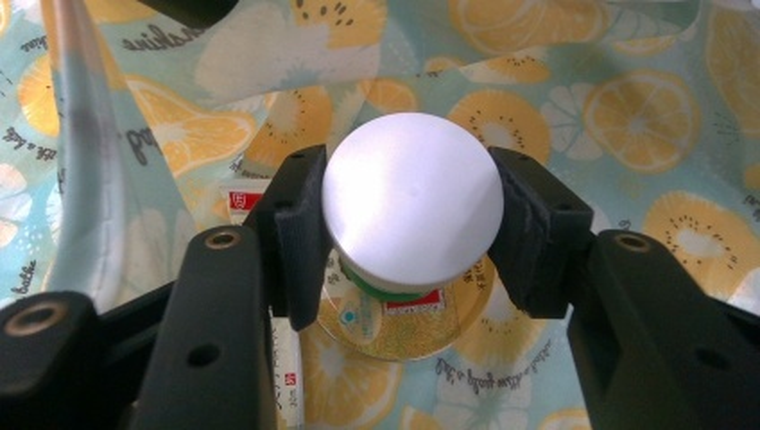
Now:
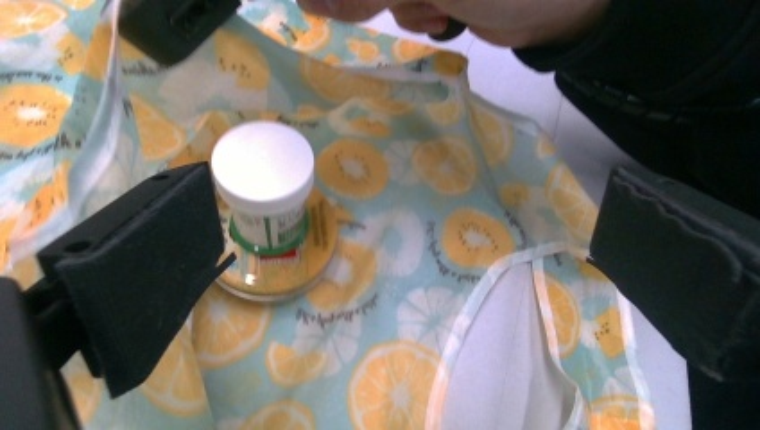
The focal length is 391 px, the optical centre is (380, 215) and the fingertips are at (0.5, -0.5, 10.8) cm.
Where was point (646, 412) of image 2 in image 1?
out of view
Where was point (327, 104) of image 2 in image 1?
[479, 56]
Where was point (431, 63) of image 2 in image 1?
out of view
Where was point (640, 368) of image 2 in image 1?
out of view
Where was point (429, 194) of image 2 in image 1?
[617, 172]
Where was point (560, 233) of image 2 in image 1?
out of view
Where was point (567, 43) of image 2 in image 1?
out of view
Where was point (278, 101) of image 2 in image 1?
[397, 59]
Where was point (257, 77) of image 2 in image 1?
[364, 24]
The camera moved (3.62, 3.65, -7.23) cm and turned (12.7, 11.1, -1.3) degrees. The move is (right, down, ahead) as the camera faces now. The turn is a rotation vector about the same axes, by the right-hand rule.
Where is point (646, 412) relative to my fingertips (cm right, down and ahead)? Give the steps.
Match in image 1: out of view, so can't triangulate
Depth by eye ≈ 20.2 cm
Right of the camera ≈ 13.9 cm
Down from the camera ≈ 10.4 cm
Offset = (right, down, depth) - fingertips = (13.9, 10.4, 20.2) - (0.5, -0.5, 10.8) = (13.4, 10.9, 9.4) cm
Would closing now pinch that exact spot? no
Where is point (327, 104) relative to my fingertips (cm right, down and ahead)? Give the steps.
Match in image 1: (479, 56)
Lens distortion: small
With the camera's turn undone = (479, 56) rotated by (-12.7, -11.1, 1.3) degrees = (400, 155)
Shift in x = 400 - 327 = 73 px
Pixels from centre = 400 - 380 = 20 px
Depth = (focal length · move right - pixels from centre · move ahead) / shift = (391 · 3.62 - 20 · (-7.23)) / 73 = (1415.42 - (-144.6)) / 73 = 1560.02 / 73 = 21.4 cm
Right of the camera = (x - centre x) · depth / focal length = (327 - 380) · 21.4 / 391 = -2.9 cm
Down from the camera = (y - centre y) · depth / focal length = (104 - 215) · 21.4 / 391 = -6.1 cm
Offset = (right, down, depth) - fingertips = (-2.9, -6.1, 21.4) - (0.5, -0.5, 10.8) = (-3.4, -5.6, 10.6) cm
Would closing now pinch that exact spot? no
